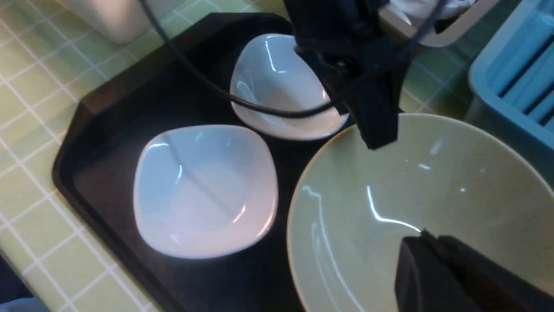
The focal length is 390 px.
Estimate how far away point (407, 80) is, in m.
0.46
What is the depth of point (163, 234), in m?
0.35
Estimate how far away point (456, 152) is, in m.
0.34
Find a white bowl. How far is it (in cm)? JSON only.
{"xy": [204, 196], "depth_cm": 38.3}
